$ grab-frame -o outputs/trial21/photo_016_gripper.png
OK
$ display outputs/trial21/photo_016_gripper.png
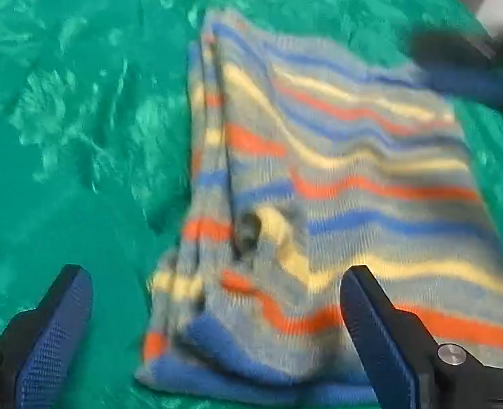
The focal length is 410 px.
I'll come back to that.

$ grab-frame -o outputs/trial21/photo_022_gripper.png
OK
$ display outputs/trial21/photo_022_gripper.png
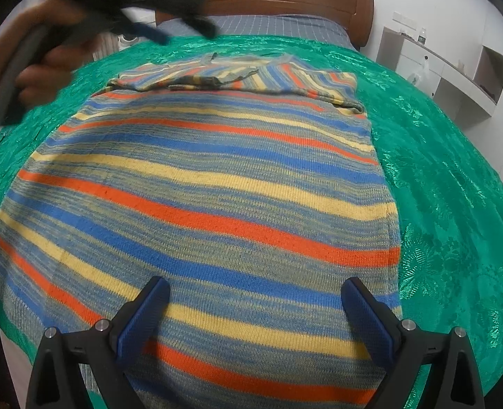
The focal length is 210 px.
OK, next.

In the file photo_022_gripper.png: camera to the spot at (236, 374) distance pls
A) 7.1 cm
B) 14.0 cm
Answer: A) 7.1 cm
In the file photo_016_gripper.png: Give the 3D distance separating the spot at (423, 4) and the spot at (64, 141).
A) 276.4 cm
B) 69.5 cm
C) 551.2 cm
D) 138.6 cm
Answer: B) 69.5 cm
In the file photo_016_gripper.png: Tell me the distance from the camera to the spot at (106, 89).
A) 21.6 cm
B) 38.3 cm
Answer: A) 21.6 cm
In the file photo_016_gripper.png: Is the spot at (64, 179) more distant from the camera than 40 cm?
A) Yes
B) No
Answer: B) No
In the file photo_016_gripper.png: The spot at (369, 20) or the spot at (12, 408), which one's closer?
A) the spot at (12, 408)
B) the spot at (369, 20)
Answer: A) the spot at (12, 408)
